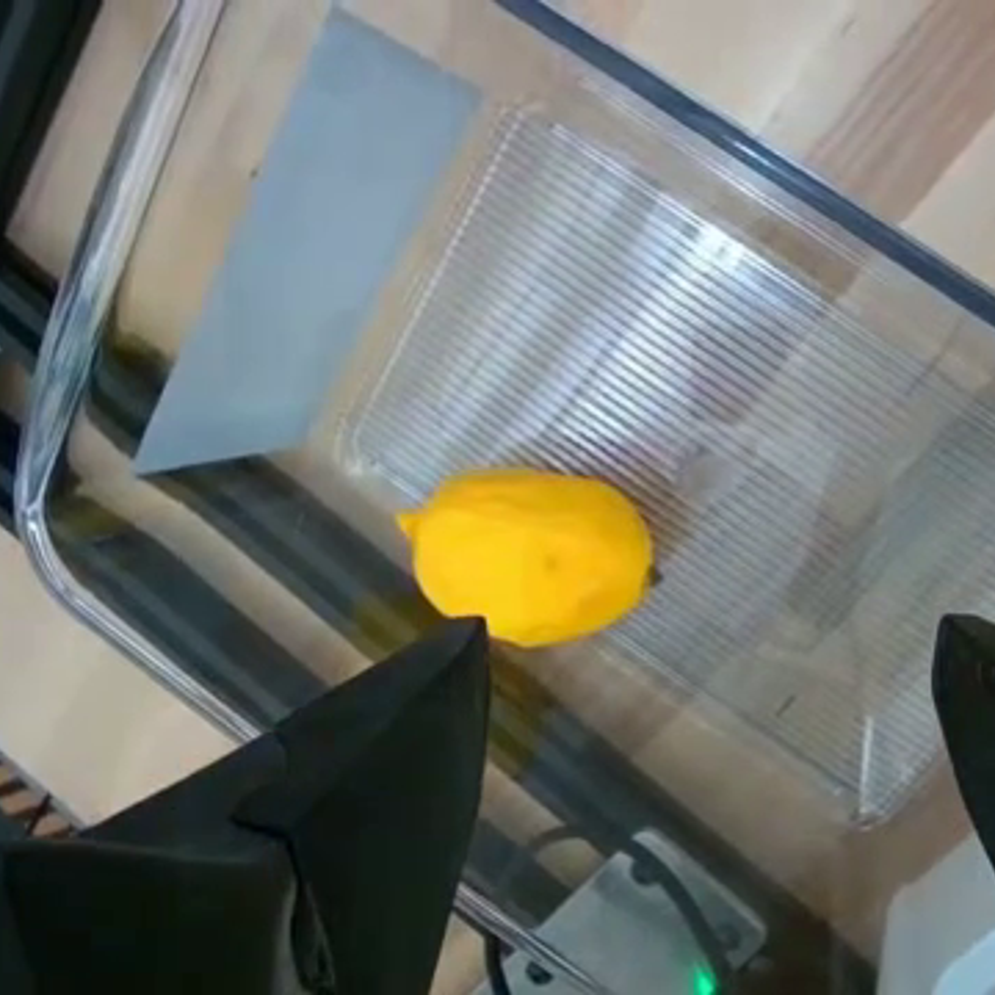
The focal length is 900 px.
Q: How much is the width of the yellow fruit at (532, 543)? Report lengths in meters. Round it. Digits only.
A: 0.06
